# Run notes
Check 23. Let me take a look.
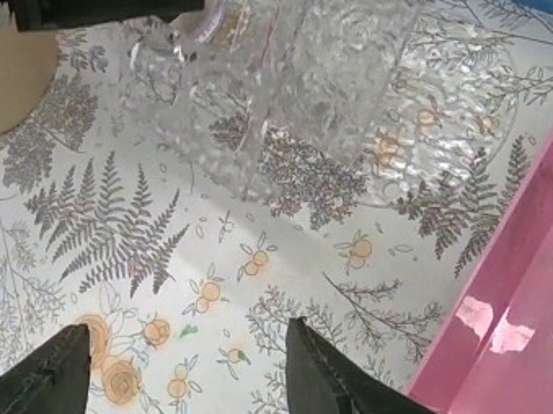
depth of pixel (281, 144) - 15.7 in
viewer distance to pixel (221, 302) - 14.9 in
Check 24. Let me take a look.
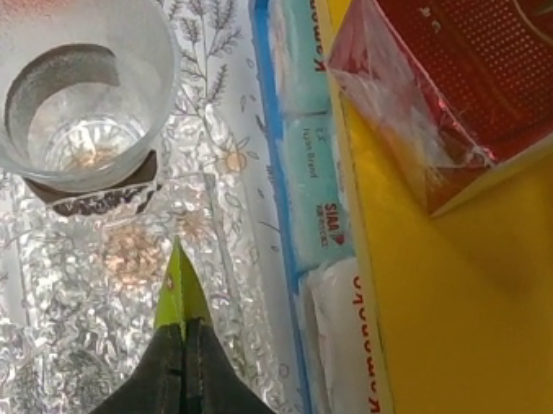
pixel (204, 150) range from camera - 13.3 in
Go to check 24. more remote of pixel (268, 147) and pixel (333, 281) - Pixel (268, 147)
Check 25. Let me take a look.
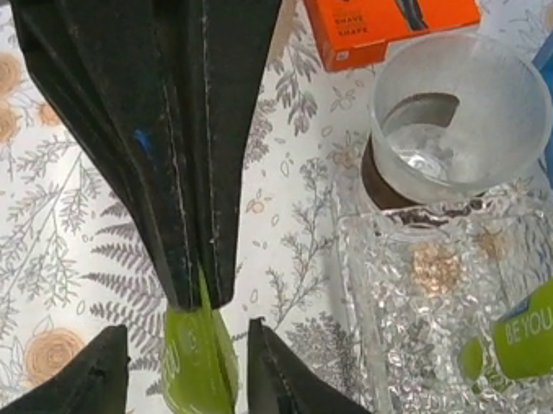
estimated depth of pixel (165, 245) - 5.5 in
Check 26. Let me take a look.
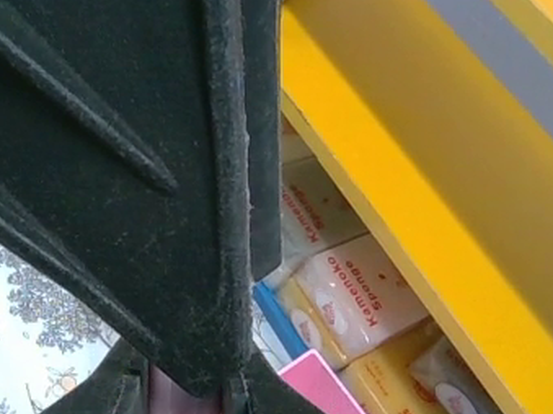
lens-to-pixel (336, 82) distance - 16.8 in
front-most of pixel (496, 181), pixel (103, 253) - Pixel (103, 253)
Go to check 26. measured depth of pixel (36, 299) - 15.7 in
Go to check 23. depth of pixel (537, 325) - 11.9 in
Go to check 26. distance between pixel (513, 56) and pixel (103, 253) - 21.8 in
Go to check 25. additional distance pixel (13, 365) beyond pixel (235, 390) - 8.6 in
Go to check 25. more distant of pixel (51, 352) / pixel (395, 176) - Pixel (51, 352)
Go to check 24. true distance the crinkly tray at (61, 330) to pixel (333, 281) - 5.4 in
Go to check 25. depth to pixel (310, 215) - 16.3 in
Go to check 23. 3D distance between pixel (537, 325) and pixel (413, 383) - 3.4 in
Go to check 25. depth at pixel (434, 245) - 16.0 in
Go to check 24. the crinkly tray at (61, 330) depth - 11.9 in
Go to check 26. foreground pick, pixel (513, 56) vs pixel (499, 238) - Pixel (499, 238)
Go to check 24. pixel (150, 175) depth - 10.9 in
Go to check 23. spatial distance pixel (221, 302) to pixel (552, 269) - 6.9 in
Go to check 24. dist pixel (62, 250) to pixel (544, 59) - 9.2 in
